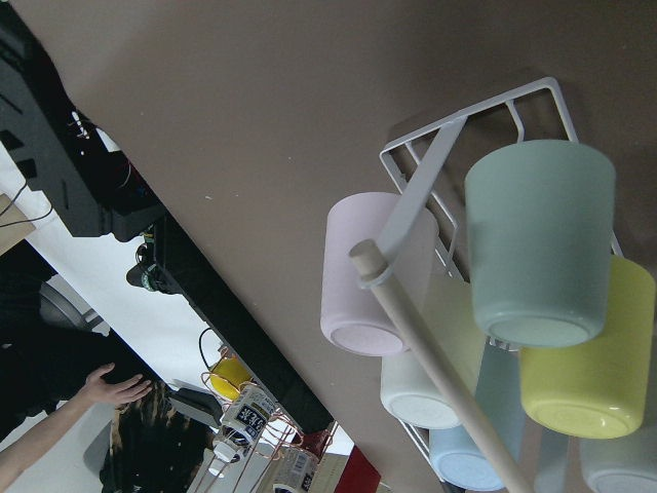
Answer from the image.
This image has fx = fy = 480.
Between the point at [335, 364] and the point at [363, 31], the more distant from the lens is the point at [335, 364].
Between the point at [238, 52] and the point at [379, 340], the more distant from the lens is the point at [238, 52].
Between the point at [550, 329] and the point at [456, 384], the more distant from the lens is the point at [456, 384].
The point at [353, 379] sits 63.0 centimeters from the camera.
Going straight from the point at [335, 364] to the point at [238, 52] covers 39.9 centimeters.
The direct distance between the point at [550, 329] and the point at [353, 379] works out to 44.2 centimeters.
